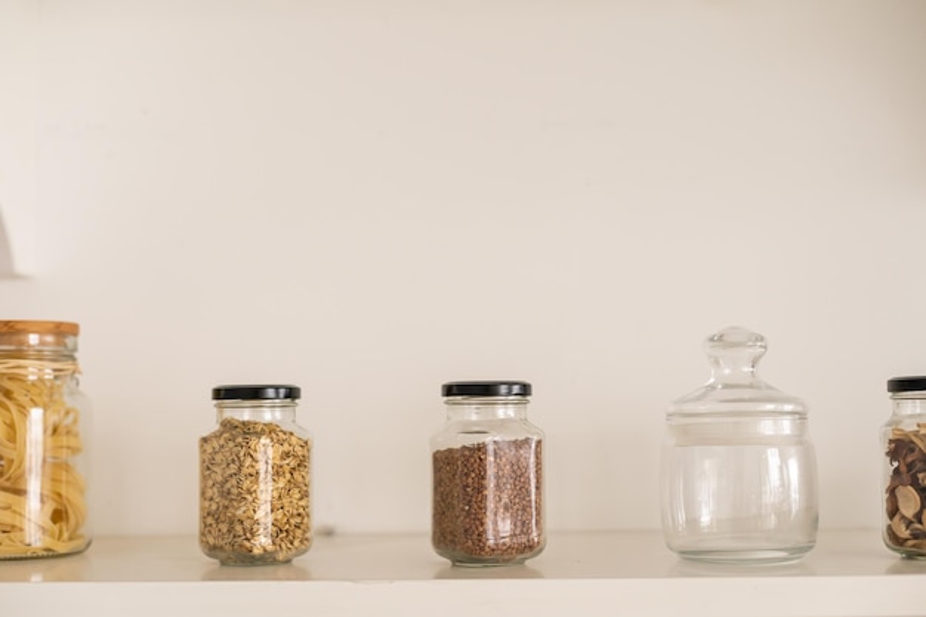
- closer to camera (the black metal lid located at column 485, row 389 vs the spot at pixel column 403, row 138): The black metal lid located at column 485, row 389
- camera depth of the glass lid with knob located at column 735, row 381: 4.4 ft
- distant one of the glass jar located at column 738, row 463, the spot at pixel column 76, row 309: The spot at pixel column 76, row 309
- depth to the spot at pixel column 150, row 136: 5.0 ft
